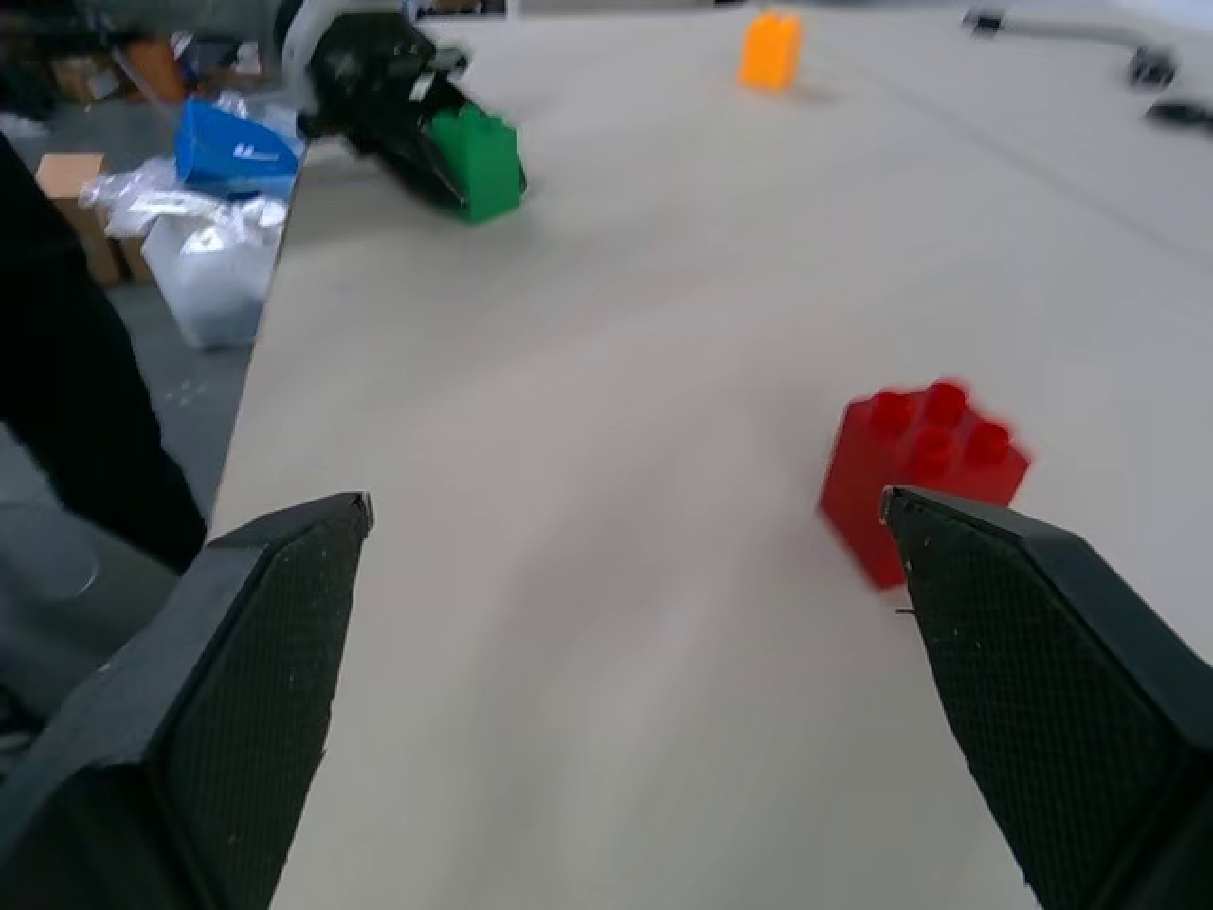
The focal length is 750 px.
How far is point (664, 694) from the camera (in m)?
0.170
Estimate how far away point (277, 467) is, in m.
0.230
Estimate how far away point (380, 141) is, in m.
0.342
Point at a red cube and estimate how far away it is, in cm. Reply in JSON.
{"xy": [916, 467], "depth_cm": 17.0}
